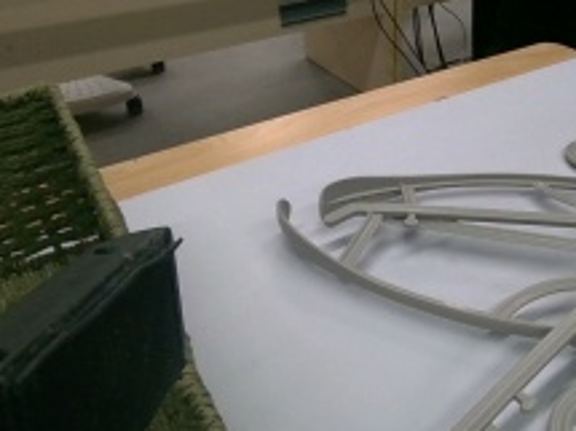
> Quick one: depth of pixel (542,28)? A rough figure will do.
139 cm
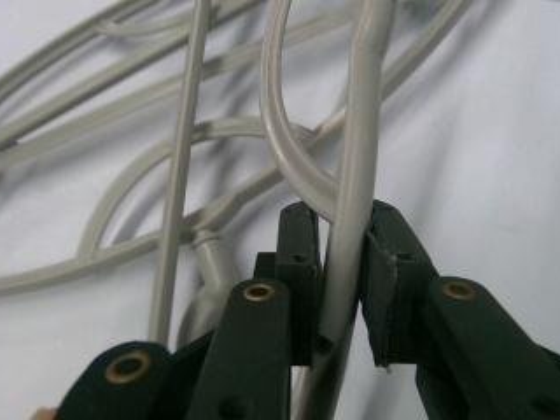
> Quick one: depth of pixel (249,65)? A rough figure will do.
21 cm
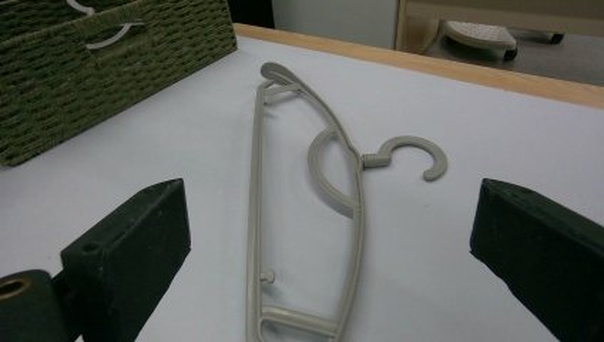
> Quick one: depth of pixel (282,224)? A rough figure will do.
27 cm
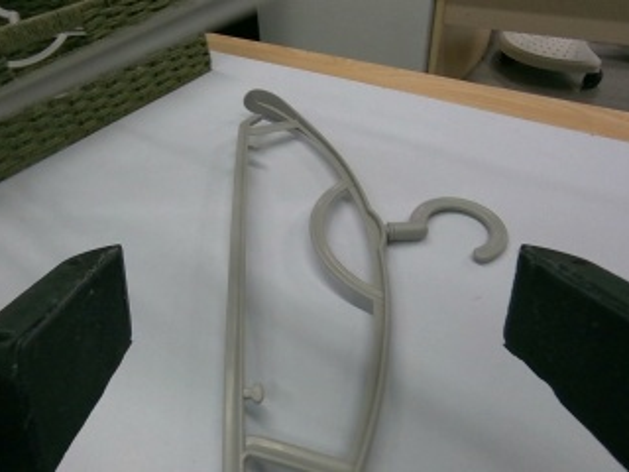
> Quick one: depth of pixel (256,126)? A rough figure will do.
40 cm
